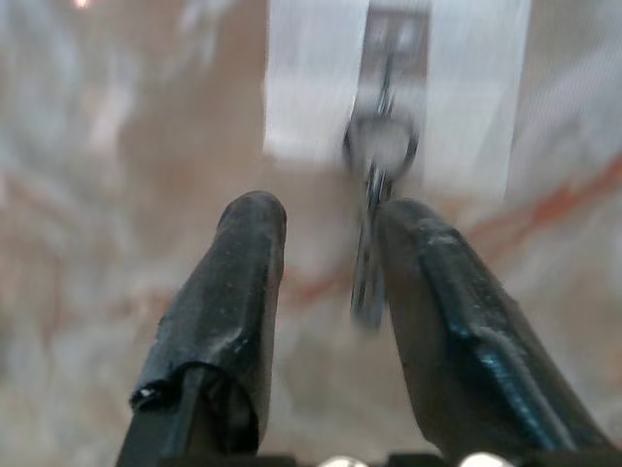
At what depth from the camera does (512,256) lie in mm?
176

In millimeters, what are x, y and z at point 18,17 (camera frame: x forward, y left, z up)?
(148, 109, 79)

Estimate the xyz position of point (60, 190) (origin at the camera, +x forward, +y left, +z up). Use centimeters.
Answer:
(17.7, 11.2, 1.7)

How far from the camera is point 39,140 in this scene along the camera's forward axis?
6.59 inches

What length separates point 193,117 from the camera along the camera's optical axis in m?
0.16

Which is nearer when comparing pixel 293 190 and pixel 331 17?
pixel 331 17

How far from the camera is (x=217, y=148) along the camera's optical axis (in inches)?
6.43

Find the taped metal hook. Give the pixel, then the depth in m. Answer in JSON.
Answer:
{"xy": [386, 101], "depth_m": 0.148}

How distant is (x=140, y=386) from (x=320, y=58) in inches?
4.90

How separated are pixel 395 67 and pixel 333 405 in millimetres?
181

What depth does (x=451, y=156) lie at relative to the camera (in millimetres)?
156

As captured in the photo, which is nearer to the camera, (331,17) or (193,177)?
(331,17)

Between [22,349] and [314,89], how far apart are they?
0.703 ft

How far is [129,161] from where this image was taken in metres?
0.17

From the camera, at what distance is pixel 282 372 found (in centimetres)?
21.5

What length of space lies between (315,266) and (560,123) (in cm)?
11.7

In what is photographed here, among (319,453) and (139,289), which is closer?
(139,289)

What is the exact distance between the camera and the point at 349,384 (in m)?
0.22

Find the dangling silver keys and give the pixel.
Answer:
(374, 233)
